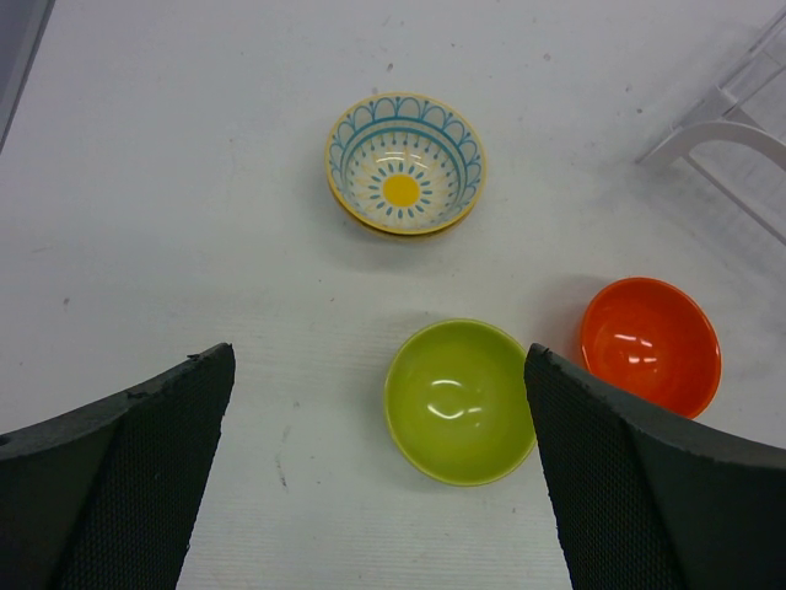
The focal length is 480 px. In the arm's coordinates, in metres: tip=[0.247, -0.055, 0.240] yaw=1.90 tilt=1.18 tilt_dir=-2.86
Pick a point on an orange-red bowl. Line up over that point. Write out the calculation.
Orange-red bowl: at (647, 338)
Going straight down, the gripper lands at: (350, 428)
Gap right in the image ≈ 0.238 m
Gap up in the image ≈ 0.070 m
Image right, in the arm's axes = (cos(yaw), sin(yaw)) = (cos(1.90), sin(1.90)) = (-0.323, 0.946)
Image up, in the arm's axes = (-sin(yaw), cos(yaw)) = (-0.946, -0.323)
Move = gap right * image right + gap up * image up = 0.238 * (-0.323, 0.946) + 0.070 * (-0.946, -0.323) = (-0.143, 0.203) m
New position = tip + move = (0.247, -0.055) + (-0.143, 0.203) = (0.104, 0.148) m
Length of the move = sqrt((-0.143)^2 + 0.203^2) = 0.248 m
Already lined up (within 0.02 m)? 0.248 >= 0.02, so no
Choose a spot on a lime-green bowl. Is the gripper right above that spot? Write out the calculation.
Lime-green bowl: at (457, 408)
Going straight down, the gripper lands at: (350, 428)
Gap right in the image ≈ 0.080 m
Gap up in the image ≈ 0.014 m
Image right, in the arm's axes = (cos(yaw), sin(yaw)) = (cos(1.90), sin(1.90)) = (-0.323, 0.946)
Image up, in the arm's axes = (-sin(yaw), cos(yaw)) = (-0.946, -0.323)
Move = gap right * image right + gap up * image up = 0.080 * (-0.323, 0.946) + 0.014 * (-0.946, -0.323) = (-0.039, 0.071) m
New position = tip + move = (0.247, -0.055) + (-0.039, 0.071) = (0.208, 0.016) m
Length of the move = sqrt((-0.039)^2 + 0.071^2) = 0.081 m
Lined up (within 0.02 m)? 0.081 >= 0.02, so no
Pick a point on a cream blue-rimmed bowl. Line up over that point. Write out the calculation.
Cream blue-rimmed bowl: at (405, 159)
Going straight down, the gripper lands at: (350, 428)
Gap right in the image ≈ 0.039 m
Gap up in the image ≈ 0.218 m
Image right, in the arm's axes = (cos(yaw), sin(yaw)) = (cos(1.90), sin(1.90)) = (-0.323, 0.946)
Image up, in the arm's axes = (-sin(yaw), cos(yaw)) = (-0.946, -0.323)
Move = gap right * image right + gap up * image up = 0.039 * (-0.323, 0.946) + 0.218 * (-0.946, -0.323) = (-0.219, -0.034) m
New position = tip + move = (0.247, -0.055) + (-0.219, -0.034) = (0.028, -0.089) m
Length of the move = sqrt((-0.219)^2 + (-0.034)^2) = 0.222 m
Already lined up (within 0.02 m)? 0.222 >= 0.02, so no
